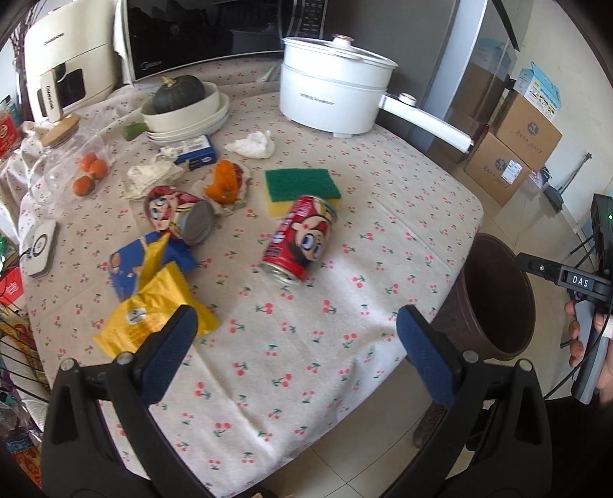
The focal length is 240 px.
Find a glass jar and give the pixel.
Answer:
(64, 168)

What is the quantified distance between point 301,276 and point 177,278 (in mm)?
116

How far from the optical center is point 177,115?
0.31 m

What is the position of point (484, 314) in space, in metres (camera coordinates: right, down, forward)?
(0.480, 0.189, 0.438)

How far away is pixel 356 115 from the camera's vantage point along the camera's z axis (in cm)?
39.7

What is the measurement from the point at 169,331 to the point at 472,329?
38.3 cm

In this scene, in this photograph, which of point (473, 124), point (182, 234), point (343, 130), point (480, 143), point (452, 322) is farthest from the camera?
point (480, 143)

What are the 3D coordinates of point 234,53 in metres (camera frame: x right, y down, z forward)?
(-0.135, -0.410, 0.380)

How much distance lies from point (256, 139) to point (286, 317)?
0.880 ft

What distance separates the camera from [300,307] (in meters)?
0.24

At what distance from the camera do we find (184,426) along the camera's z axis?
14.8cm

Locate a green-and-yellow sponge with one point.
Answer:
(302, 189)

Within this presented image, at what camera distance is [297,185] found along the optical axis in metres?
0.28

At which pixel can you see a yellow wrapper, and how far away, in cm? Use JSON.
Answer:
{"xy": [153, 310], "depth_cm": 18.3}

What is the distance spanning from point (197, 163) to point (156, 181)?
0.09 metres

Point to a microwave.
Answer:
(207, 34)

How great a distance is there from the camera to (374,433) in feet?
1.28

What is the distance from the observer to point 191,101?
32.9 cm

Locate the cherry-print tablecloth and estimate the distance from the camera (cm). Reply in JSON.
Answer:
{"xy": [306, 363], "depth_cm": 20.4}

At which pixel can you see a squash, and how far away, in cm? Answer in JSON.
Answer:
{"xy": [179, 93], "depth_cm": 30.9}

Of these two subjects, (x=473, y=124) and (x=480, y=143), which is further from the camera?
(x=480, y=143)

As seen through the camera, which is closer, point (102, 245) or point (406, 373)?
point (102, 245)

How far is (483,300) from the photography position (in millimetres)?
444
